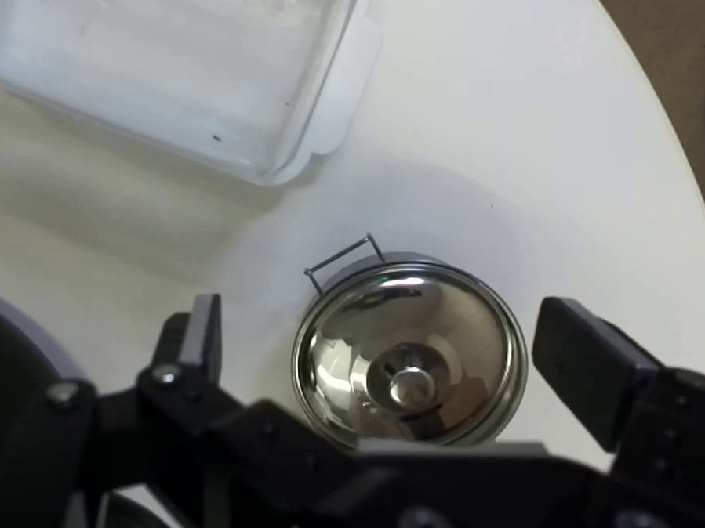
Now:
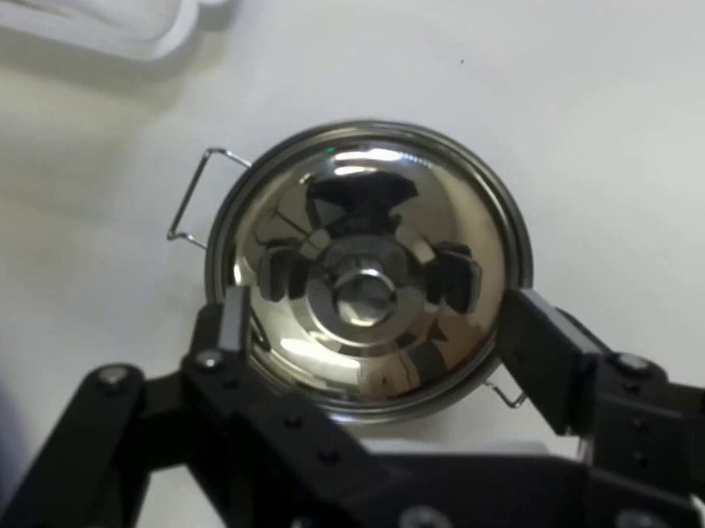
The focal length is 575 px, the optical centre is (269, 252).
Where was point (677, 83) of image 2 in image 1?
[639, 241]
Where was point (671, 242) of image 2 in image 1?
hidden
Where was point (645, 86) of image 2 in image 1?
[617, 240]
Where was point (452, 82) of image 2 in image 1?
[482, 220]
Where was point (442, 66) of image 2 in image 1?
[477, 209]
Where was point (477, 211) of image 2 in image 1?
[494, 323]
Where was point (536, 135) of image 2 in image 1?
[537, 264]
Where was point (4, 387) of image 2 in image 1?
hidden
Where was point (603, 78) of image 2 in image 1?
[589, 231]
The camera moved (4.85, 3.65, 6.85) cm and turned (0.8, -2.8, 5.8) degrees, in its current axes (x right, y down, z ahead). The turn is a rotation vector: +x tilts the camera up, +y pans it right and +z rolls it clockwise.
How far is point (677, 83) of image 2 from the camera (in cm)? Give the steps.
Match in image 1: (639, 241)
Lens distortion: small
Without the rotation = (639, 241) rotated by (-0.8, 2.8, -5.8) degrees = (677, 209)
Parallax in y = 209 − 83 = 126 px
Pixels from centre = 209 − 252 = -43 px
Depth = (focal length × move down − pixels from centre × move ahead) ÷ parallax = (575 × 3.65 − (-43) × 6.85) ÷ 126 = (2098.75 − (-294.55)) ÷ 126 = 2393.3 ÷ 126 = 19.0 cm
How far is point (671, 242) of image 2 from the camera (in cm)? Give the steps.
Match in image 1: hidden, so can't triangulate
Depth by eye ≈ 20.3 cm
